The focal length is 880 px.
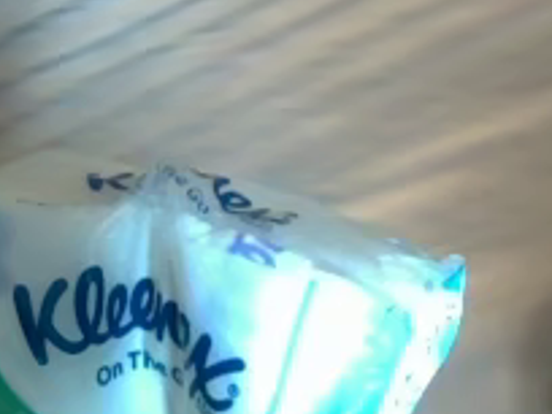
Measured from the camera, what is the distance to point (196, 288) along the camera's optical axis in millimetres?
81

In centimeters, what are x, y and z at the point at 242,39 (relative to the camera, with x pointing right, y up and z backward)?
(-0.7, 3.5, -18.7)

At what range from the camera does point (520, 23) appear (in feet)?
0.70

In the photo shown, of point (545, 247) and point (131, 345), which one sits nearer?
point (131, 345)

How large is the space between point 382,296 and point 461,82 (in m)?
0.14

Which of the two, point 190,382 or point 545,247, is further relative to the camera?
point 545,247

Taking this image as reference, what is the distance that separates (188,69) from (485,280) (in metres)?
0.09

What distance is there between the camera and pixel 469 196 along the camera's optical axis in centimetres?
21.6

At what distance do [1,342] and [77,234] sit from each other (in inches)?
0.60

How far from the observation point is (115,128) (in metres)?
0.18

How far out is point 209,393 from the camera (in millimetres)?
81

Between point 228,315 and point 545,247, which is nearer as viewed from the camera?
point 228,315

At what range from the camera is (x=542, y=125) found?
220 millimetres

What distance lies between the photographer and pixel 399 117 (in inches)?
8.06

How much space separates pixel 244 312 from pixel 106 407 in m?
0.02

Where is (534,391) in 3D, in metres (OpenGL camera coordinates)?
(0.069, -0.049, -0.236)

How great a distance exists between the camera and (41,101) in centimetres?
17.3

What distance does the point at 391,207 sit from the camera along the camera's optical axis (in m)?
0.21

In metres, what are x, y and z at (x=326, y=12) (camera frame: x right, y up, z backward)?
(0.010, 0.042, -0.193)
